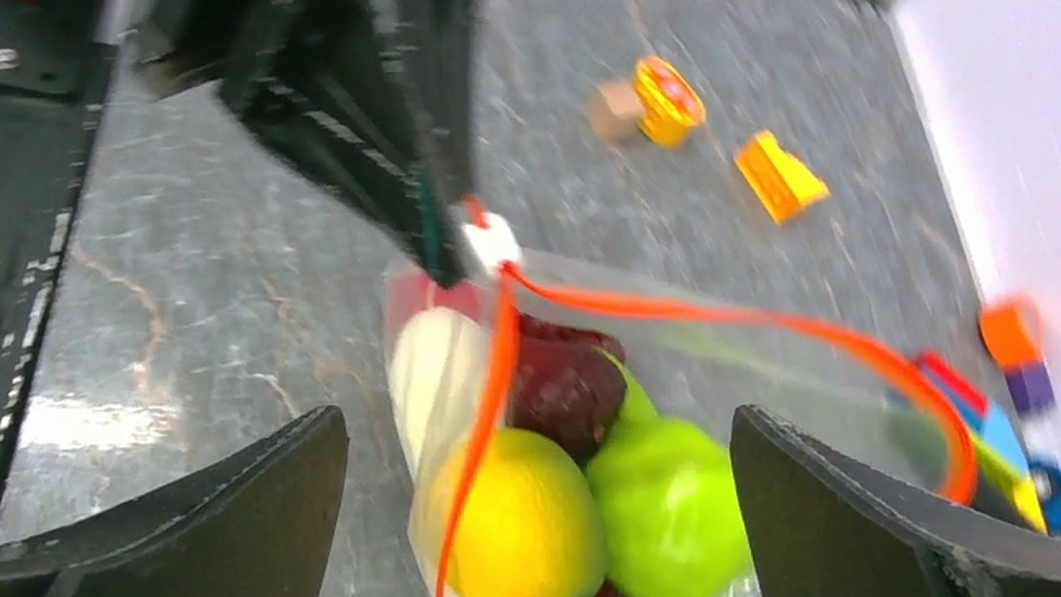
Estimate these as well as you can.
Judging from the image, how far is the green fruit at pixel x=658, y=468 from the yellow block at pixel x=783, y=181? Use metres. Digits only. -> 0.378
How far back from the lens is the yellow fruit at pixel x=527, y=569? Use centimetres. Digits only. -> 22.4
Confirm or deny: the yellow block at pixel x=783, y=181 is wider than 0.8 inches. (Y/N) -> Y.
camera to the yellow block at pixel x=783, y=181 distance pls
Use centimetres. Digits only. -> 56.5
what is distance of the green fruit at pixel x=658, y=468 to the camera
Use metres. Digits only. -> 0.264
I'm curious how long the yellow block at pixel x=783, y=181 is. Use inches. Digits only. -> 2.8
